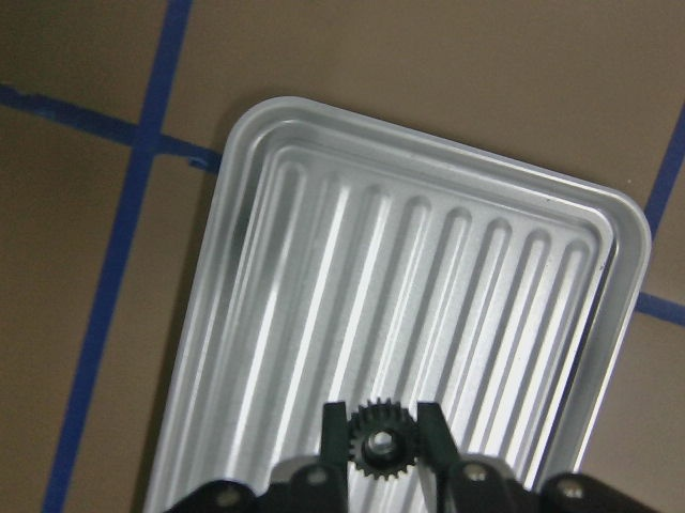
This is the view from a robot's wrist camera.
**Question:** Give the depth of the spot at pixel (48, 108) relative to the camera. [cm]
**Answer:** 21.2 centimetres

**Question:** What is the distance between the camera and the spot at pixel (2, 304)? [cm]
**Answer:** 22.2 centimetres

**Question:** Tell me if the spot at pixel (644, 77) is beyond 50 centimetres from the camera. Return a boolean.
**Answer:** false

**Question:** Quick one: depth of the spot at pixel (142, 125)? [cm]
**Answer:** 21.6 centimetres

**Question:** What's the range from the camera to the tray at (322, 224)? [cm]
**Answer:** 22.6 centimetres

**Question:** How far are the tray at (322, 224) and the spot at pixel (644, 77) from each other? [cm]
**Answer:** 16.4 centimetres

